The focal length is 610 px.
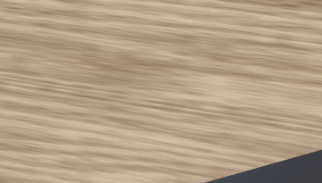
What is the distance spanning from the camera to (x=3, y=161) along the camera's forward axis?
24.2 centimetres

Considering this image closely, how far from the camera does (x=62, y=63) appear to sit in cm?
24.2

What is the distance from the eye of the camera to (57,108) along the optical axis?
0.239 metres

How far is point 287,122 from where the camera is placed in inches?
8.33
